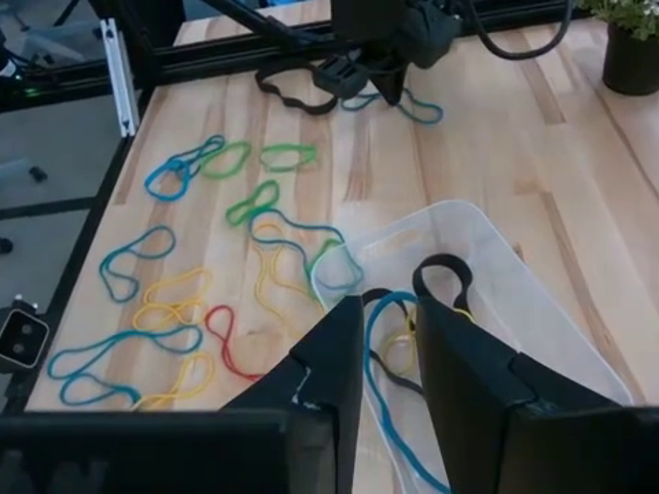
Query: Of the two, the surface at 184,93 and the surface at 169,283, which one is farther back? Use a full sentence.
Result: Of the surface at 184,93 and the surface at 169,283, the more remote from the camera is the surface at 184,93.
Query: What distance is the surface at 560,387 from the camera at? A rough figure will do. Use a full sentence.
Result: The surface at 560,387 is at a depth of 6 cm.
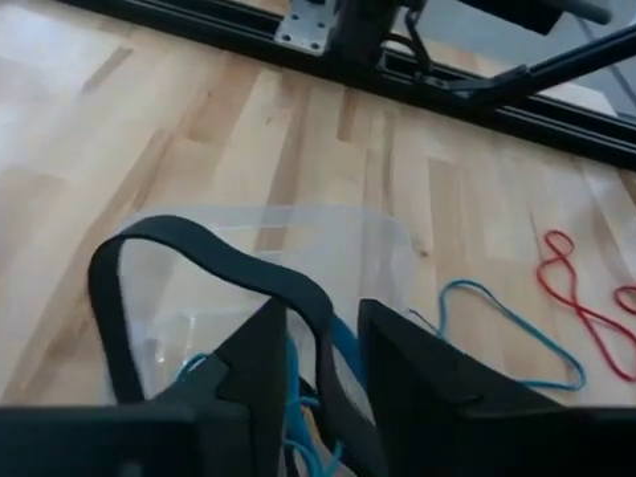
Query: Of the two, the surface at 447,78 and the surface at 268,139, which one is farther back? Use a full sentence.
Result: Of the surface at 447,78 and the surface at 268,139, the more remote from the camera is the surface at 447,78.
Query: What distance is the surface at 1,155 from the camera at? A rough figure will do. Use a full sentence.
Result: The surface at 1,155 is at a depth of 28 cm.
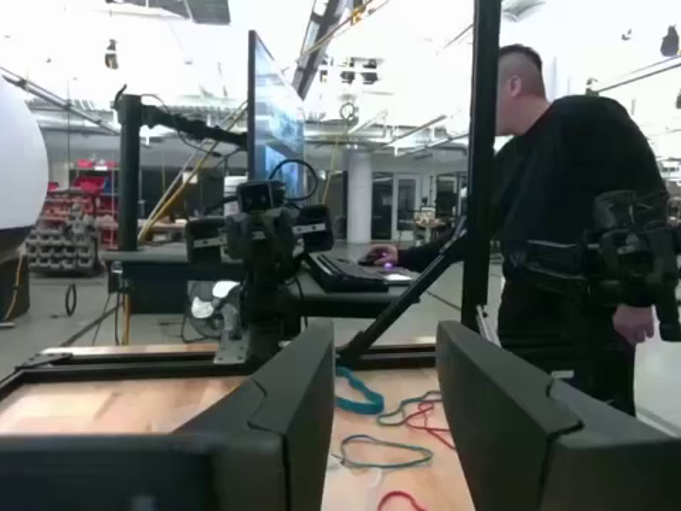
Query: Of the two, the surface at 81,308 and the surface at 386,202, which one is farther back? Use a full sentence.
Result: Of the surface at 81,308 and the surface at 386,202, the more remote from the camera is the surface at 386,202.
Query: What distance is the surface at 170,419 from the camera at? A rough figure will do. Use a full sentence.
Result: The surface at 170,419 is at a depth of 45 cm.
